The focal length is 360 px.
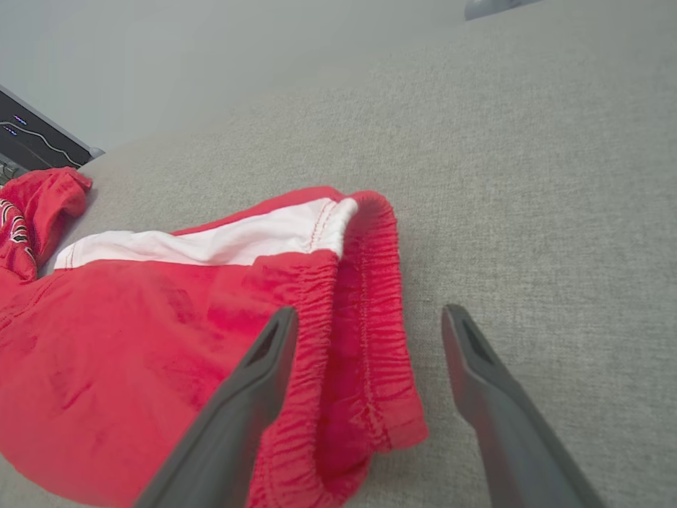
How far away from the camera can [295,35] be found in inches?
23.19

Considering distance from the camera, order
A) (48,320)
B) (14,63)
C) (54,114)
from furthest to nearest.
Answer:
(54,114), (14,63), (48,320)

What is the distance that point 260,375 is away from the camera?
7.9cm

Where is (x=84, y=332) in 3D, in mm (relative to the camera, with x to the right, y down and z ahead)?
(-155, 48, 222)

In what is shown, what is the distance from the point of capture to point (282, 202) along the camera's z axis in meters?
0.175

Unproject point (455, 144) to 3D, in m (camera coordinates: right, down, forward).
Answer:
(0.061, -0.058, 0.188)

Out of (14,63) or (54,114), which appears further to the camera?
(54,114)

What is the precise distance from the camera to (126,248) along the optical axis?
0.852 ft

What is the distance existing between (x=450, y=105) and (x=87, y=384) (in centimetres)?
25.5

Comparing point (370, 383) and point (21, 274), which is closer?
point (370, 383)

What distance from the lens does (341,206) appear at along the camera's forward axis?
139mm

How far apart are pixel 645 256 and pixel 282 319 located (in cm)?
12.7

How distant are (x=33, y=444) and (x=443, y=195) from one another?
0.820 ft

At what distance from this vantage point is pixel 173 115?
0.803 m

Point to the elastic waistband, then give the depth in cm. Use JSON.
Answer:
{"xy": [365, 321], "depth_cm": 12.7}

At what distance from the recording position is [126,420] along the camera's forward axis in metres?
0.171

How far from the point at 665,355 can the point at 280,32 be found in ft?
2.122

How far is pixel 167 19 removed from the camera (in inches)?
24.16
